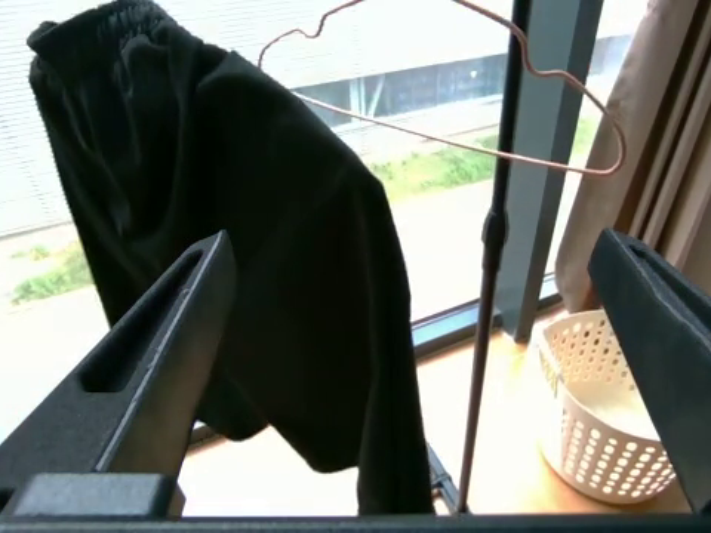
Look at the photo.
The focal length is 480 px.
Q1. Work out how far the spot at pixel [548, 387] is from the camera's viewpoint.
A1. The camera is 100.3 cm from the spot at pixel [548, 387].

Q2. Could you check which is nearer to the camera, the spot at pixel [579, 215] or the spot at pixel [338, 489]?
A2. It looks like the spot at pixel [338, 489] is nearer.

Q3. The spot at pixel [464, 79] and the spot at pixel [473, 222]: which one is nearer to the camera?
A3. I'd say the spot at pixel [464, 79].

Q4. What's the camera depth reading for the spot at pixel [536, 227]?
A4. It's about 113.7 cm away.

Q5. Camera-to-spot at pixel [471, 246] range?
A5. It's 128.6 cm away.

